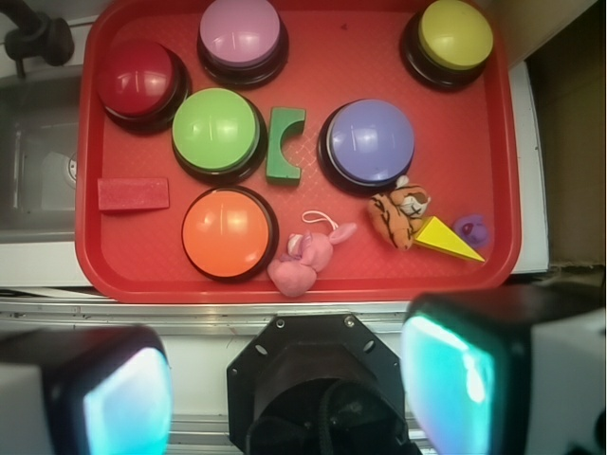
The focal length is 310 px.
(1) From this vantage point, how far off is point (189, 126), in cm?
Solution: 26 cm.
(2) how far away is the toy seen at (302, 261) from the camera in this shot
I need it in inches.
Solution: 10 in.
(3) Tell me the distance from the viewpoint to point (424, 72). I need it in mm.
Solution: 288 mm.
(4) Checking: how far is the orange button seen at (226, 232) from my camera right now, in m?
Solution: 0.26 m.
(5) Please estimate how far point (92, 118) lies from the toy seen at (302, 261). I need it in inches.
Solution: 9 in.
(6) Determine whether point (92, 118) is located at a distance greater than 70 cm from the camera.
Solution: No.
